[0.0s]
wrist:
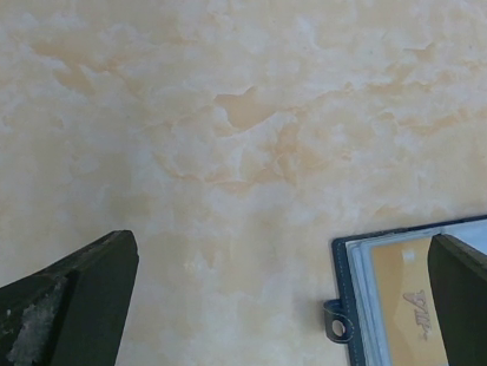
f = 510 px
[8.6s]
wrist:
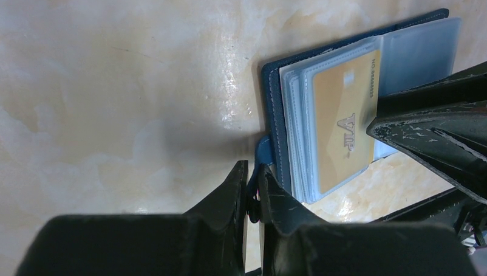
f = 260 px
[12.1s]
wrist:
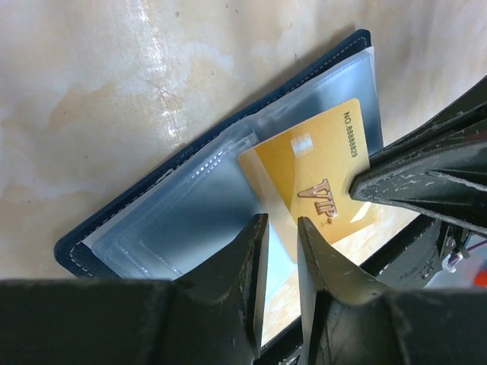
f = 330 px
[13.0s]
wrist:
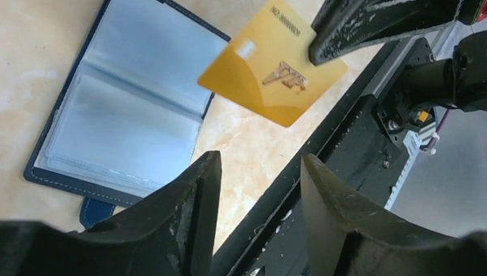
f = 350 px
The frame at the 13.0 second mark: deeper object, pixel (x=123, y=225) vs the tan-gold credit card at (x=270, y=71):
The tan-gold credit card at (x=270, y=71).
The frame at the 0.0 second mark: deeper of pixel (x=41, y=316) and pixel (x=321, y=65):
Pixel (x=321, y=65).
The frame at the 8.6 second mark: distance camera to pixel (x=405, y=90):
16.8 centimeters.
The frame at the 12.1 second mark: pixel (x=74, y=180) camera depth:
10.7 centimeters.
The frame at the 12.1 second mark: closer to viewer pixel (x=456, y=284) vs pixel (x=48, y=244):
Pixel (x=48, y=244).
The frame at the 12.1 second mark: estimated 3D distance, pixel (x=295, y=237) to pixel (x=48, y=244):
10.4 centimeters.
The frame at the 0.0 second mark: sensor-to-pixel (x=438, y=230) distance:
35.0 centimeters.
